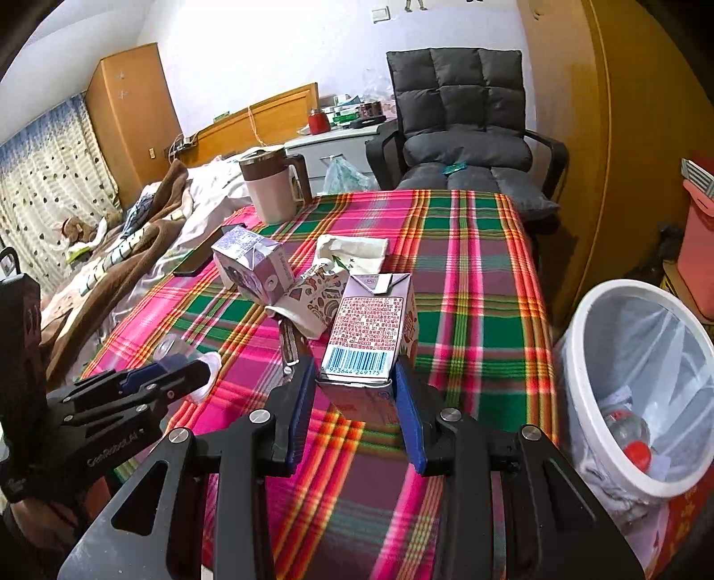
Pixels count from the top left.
Q: At what distance from the camera does the spot at pixel (222, 344) appear? Answer in millimetres. Number only.
A: 270
Q: The spot at pixel (194, 136): more than 3300 mm from the lens or not?
A: no
Q: If I'm looking through this camera, how far away is the spot at pixel (513, 95)? Answer in millimetres. Number only.
A: 537
